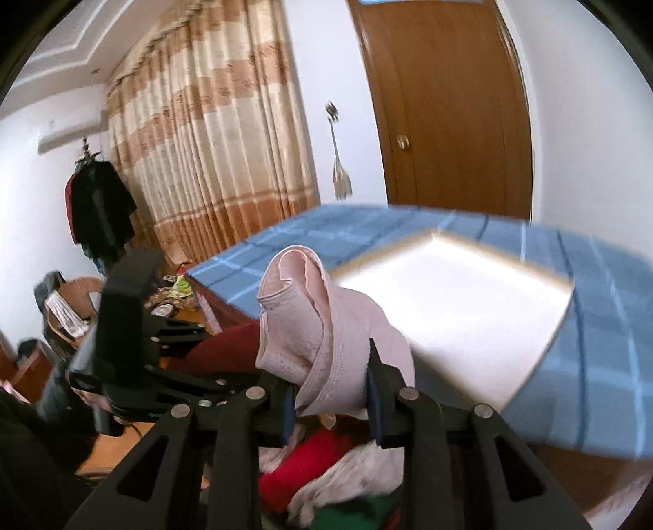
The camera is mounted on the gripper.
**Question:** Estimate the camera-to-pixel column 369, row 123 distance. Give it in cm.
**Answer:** 121.9

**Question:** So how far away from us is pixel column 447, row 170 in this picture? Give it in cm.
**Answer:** 120.6

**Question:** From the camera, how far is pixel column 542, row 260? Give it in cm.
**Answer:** 31.9

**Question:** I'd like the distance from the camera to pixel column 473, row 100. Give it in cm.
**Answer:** 92.6

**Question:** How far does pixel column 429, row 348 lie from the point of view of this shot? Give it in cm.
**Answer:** 23.7

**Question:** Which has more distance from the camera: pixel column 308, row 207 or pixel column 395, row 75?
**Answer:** pixel column 308, row 207

